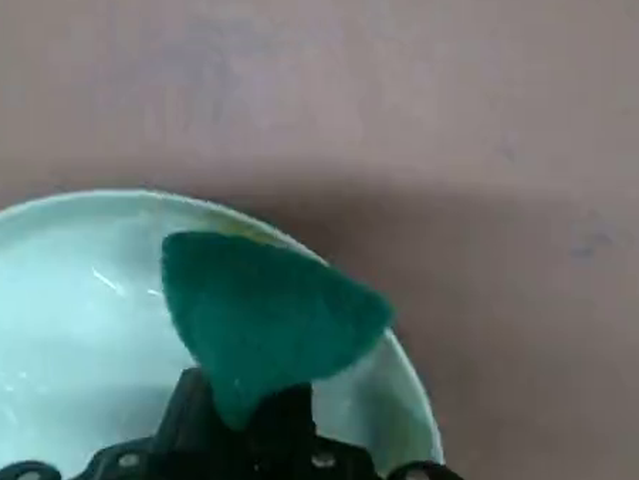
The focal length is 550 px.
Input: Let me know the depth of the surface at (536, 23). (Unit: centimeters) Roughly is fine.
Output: around 16 cm
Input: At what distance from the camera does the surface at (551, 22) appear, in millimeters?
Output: around 157 mm
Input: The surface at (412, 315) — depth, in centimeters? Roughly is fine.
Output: around 17 cm
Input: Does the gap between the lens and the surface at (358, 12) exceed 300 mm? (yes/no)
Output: no
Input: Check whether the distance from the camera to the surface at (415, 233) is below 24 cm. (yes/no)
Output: yes
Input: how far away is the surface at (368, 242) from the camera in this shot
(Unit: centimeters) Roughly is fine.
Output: around 17 cm
